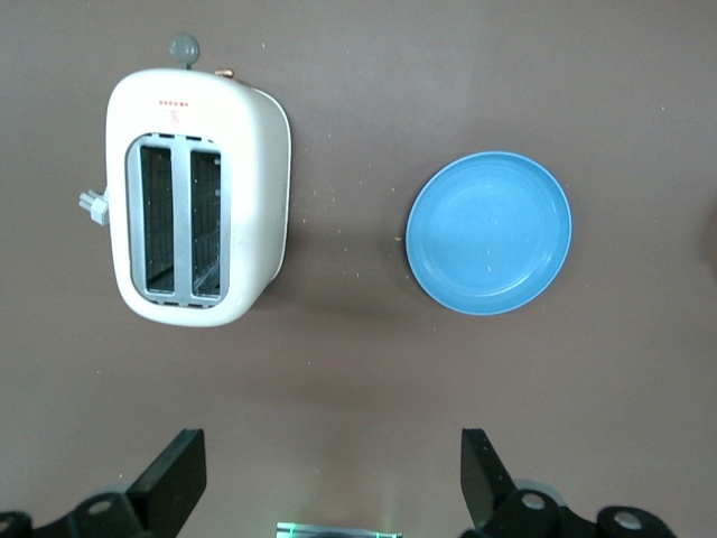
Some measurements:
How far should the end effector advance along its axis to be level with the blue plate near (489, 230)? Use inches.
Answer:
About 14.9 in.
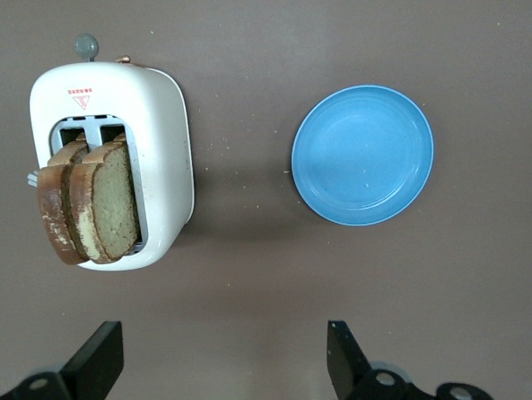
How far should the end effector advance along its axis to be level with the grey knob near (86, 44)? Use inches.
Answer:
About 7.5 in.
